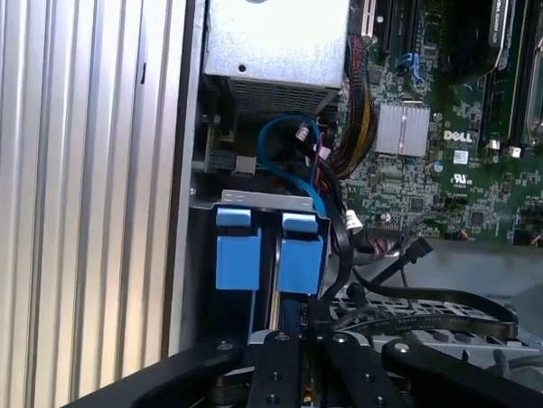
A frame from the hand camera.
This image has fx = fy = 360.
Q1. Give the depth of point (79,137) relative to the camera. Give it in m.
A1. The camera is 0.313 m from point (79,137).

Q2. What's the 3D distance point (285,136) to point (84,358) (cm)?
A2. Estimated: 27.2 cm.

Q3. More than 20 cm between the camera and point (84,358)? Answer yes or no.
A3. Yes

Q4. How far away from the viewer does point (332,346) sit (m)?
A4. Approximately 0.111 m.

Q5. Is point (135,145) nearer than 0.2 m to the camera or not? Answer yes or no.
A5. No

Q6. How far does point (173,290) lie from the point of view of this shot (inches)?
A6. Depth: 6.3 in.

